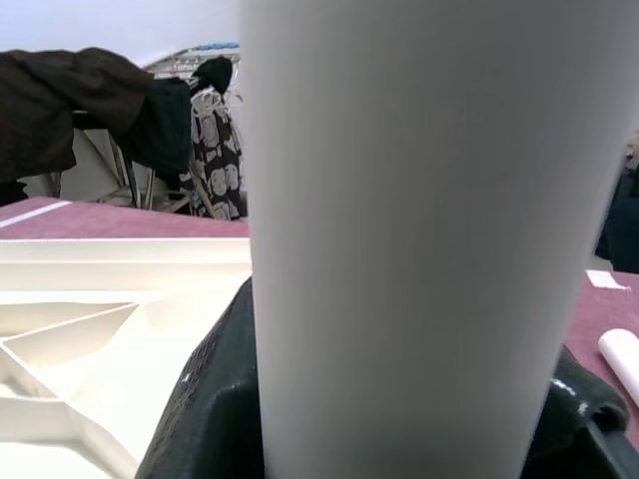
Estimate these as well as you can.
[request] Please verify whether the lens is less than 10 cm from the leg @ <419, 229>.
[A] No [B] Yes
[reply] [B] Yes
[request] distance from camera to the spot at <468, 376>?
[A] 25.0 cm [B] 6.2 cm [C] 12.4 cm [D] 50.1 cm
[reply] [B] 6.2 cm
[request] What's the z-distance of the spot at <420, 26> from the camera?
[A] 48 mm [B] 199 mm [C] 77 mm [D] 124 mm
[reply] [A] 48 mm
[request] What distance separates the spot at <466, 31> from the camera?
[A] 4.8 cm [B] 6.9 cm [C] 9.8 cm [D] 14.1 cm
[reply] [A] 4.8 cm
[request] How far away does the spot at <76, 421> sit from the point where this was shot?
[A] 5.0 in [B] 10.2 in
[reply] [B] 10.2 in
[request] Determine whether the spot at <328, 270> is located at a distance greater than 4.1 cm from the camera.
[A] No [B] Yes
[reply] [B] Yes
